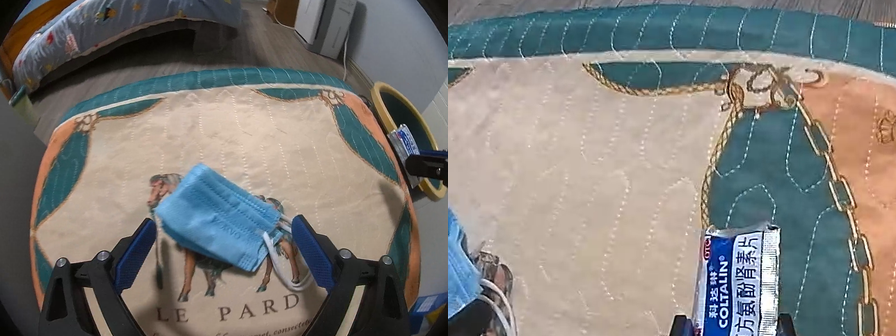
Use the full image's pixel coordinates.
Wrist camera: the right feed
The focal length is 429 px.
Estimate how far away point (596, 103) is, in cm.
22.4
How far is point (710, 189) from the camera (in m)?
0.195
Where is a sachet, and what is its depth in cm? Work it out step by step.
Pixel: (734, 321)
Edge pixels: (692, 316), (776, 322)
Span in pixels = √((776 - 692)² + (322 - 316)²) = 84 px
True span ≈ 2.4 cm
Depth = focal length · true span / span in pixels = 429 · 2.4 / 84 = 12.3 cm
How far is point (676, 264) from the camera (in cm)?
18.8
